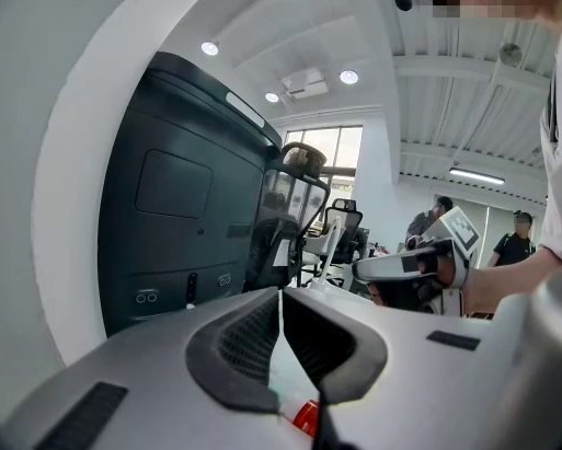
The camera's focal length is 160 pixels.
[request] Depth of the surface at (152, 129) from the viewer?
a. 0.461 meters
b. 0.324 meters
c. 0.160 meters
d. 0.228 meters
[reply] d
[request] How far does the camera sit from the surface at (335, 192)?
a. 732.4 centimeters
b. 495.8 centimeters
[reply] b
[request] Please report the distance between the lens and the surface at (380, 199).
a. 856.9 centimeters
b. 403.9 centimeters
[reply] b
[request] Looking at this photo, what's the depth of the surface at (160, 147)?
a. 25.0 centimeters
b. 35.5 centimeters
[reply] a
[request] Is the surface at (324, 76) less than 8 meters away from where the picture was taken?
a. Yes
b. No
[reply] a
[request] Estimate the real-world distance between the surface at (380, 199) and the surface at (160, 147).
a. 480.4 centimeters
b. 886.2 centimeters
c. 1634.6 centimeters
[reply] a
